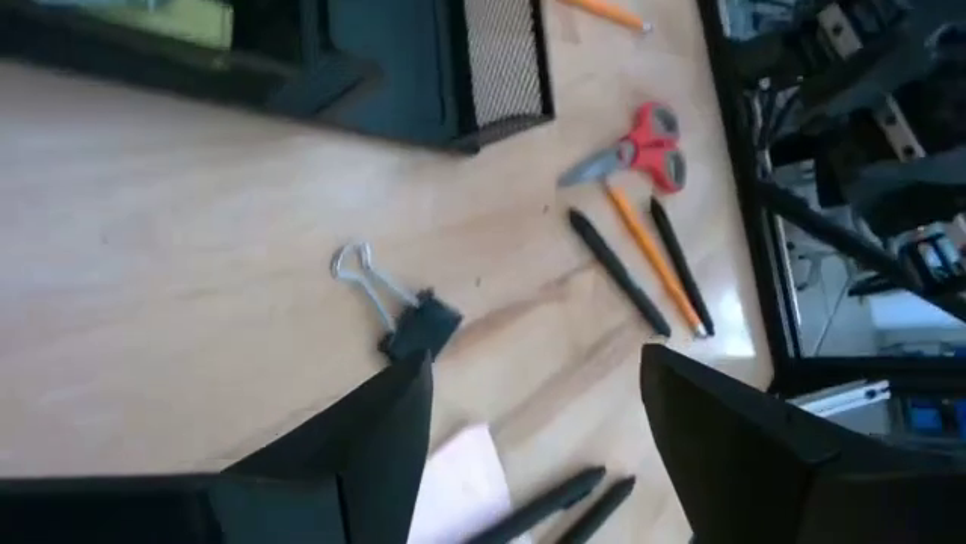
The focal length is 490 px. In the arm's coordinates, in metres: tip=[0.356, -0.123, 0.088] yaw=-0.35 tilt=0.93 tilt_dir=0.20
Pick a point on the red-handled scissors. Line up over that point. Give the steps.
Red-handled scissors: at (642, 145)
Spot straight below the gripper: (319, 347)
Gap right in the picture ≈ 0.247 m
Gap up in the picture ≈ 0.135 m
Picture right, in the arm's axes = (cos(yaw), sin(yaw)) = (cos(-0.35), sin(-0.35)) = (0.939, -0.343)
Picture up, in the arm's axes = (-sin(yaw), cos(yaw)) = (0.343, 0.939)
Move = gap right × picture right + gap up × picture up = 0.247 × (0.939, -0.343) + 0.135 × (0.343, 0.939) = (0.278, 0.042) m
New position = tip + move = (0.356, -0.123) + (0.278, 0.042) = (0.634, -0.081) m
Distance to move = √(0.278² + 0.042²) = 0.281 m
Lined up before moving (within 0.02 m)? 0.281 ≥ 0.02, so no
